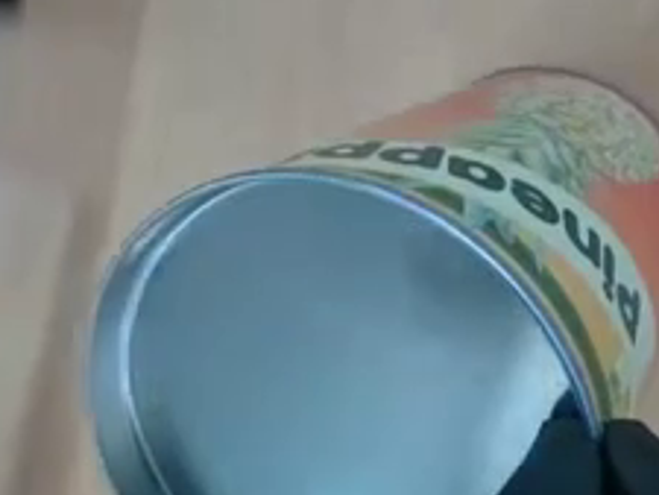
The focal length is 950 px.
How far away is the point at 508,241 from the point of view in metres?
0.11

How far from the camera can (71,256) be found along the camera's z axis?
319 millimetres

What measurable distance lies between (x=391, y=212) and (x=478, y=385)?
1.03 inches

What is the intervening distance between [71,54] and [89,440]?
126 mm

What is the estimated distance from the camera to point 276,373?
5.26 inches

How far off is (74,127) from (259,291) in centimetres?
19.2

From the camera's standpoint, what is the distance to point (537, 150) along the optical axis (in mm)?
143

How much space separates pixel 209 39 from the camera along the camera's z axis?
28.8 cm

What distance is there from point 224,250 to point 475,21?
0.15 metres

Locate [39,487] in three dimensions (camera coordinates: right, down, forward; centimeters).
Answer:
(-9.7, 8.3, 34.3)

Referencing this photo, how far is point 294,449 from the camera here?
13.4 centimetres

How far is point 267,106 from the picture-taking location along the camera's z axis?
287 mm

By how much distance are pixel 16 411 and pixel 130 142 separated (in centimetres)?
10.4

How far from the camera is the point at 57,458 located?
33.8 cm

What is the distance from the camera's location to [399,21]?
0.27m

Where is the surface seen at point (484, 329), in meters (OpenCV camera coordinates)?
(0.021, 0.011, 0.127)

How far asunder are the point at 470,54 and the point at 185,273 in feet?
0.51

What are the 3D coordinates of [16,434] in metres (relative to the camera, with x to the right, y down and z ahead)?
(-0.104, 0.064, 0.341)
